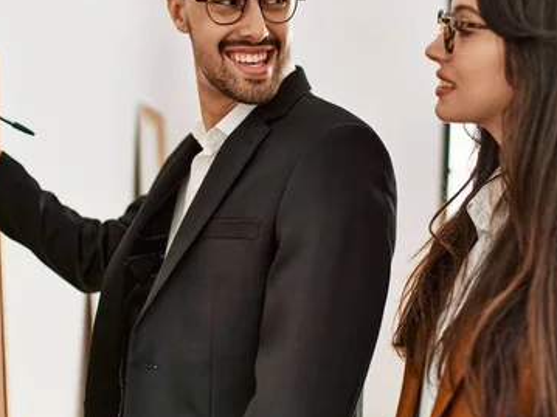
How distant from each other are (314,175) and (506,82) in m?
0.35

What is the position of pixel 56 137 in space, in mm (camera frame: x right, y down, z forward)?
(-605, -195, 2831)

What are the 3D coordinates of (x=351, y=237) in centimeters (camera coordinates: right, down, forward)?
(11, 5, 160)

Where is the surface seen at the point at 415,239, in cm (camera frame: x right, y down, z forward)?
(66, 15, 496)

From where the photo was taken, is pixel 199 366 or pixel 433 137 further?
pixel 433 137

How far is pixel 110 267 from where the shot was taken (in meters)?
1.84

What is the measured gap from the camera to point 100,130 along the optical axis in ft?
10.9

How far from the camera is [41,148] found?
2682mm

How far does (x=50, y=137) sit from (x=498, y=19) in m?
1.64

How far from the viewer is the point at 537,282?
1332 millimetres

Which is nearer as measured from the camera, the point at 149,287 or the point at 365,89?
the point at 149,287

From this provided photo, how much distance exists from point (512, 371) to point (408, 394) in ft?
0.86

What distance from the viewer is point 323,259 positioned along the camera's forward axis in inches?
62.1

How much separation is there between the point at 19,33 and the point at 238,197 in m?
1.05

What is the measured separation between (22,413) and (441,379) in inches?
57.8

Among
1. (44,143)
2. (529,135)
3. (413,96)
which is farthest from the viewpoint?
(413,96)

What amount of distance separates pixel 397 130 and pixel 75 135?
226 cm

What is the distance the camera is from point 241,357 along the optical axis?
1664 millimetres

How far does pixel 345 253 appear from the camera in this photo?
5.22ft

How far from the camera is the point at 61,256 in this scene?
7.22 feet

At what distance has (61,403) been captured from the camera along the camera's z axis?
305 centimetres

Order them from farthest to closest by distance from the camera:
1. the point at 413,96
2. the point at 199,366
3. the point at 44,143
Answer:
1. the point at 413,96
2. the point at 44,143
3. the point at 199,366
